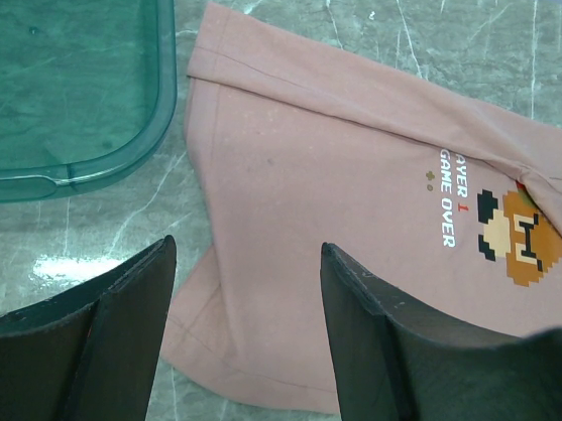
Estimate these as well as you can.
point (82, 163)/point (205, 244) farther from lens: point (205, 244)
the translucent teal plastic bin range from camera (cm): 35.6
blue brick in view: False
